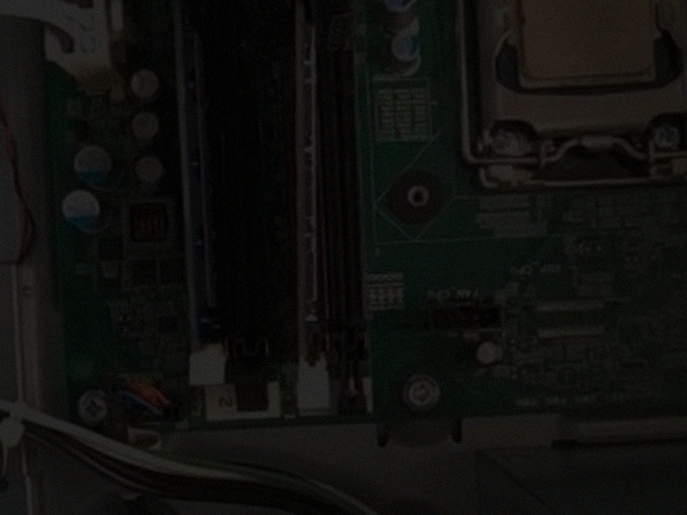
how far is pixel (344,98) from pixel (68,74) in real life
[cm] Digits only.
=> 6.0
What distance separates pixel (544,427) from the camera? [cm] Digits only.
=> 19.0
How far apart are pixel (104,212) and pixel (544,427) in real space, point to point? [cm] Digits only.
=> 11.0
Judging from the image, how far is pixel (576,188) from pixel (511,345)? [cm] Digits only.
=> 3.8
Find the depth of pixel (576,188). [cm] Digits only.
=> 18.9
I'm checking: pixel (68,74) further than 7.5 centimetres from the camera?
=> Yes
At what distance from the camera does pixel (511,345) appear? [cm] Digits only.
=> 18.7
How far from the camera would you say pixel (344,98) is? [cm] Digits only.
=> 18.0
